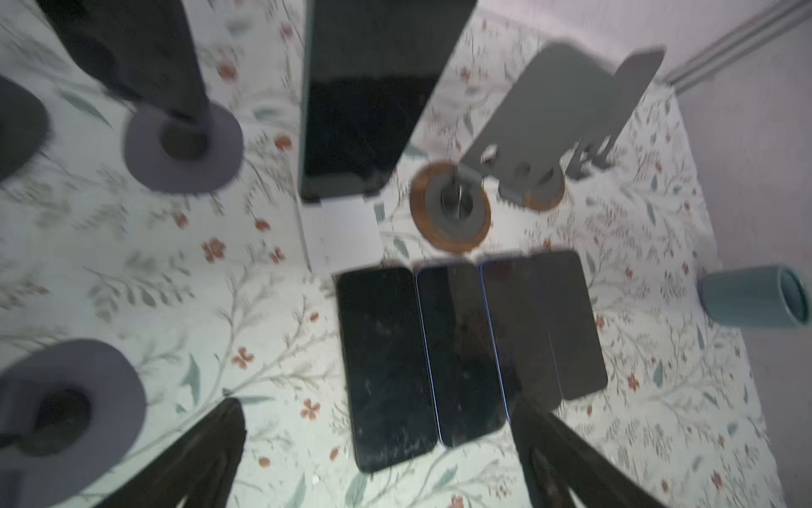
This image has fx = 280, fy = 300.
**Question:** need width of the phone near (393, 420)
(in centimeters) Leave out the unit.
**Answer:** 7.0

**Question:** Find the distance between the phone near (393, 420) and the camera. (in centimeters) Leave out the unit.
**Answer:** 22.8

